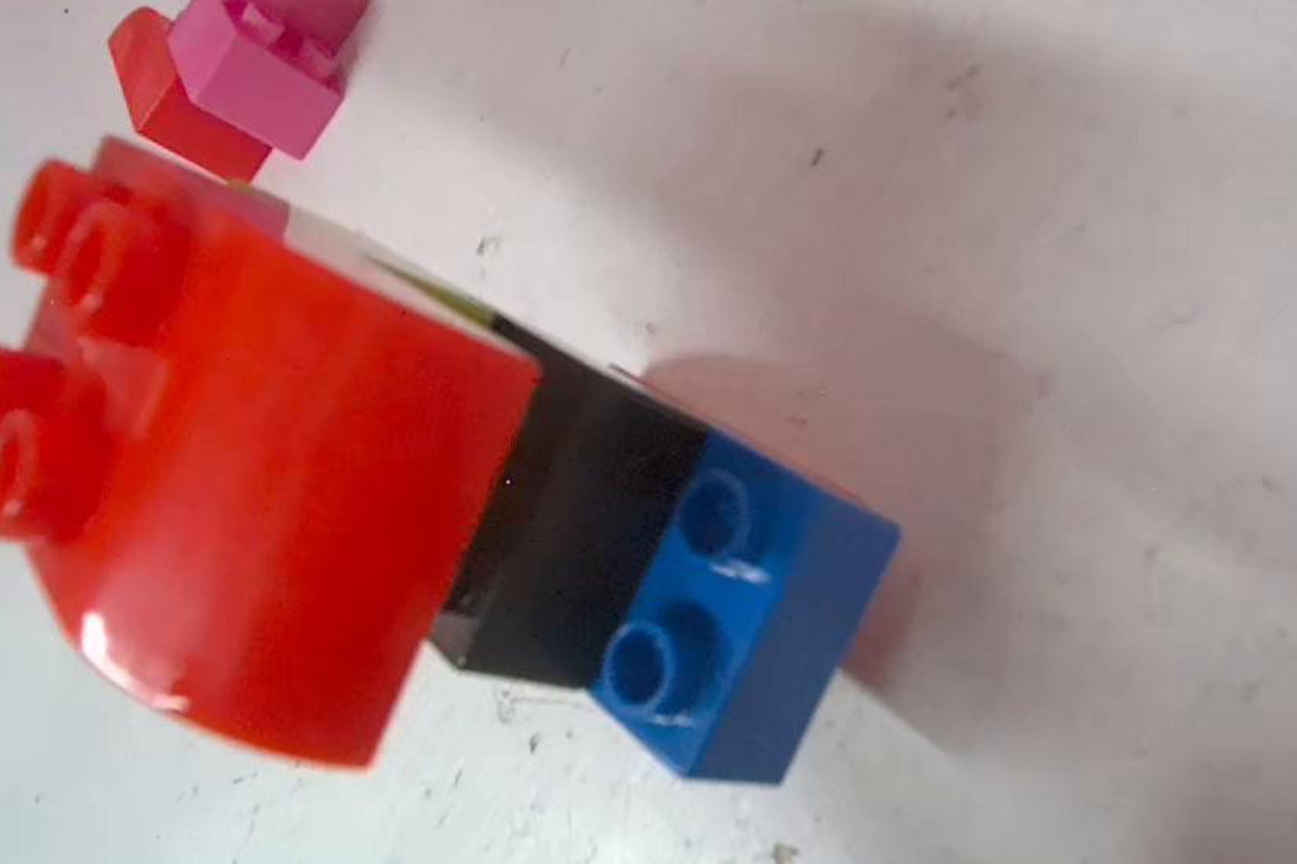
Input: How wide must the gripper open to fit around the blue brick at pixel 724,653 (cm)? Spell it out.
Output: Two centimetres
Input: What's the depth of the blue brick at pixel 724,653 in this frame (cm)? Spell it out.
Output: Eleven centimetres
